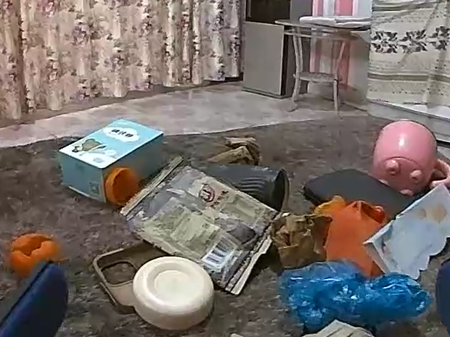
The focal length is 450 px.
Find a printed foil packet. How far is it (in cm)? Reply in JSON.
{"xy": [206, 217], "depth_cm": 38.8}
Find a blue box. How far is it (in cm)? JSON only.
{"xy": [112, 156], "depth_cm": 47.0}
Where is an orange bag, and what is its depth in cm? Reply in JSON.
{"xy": [351, 232], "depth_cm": 37.4}
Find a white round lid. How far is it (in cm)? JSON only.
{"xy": [173, 293], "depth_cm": 30.8}
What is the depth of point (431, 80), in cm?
212.0
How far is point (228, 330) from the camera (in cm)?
30.0
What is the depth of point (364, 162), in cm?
57.4
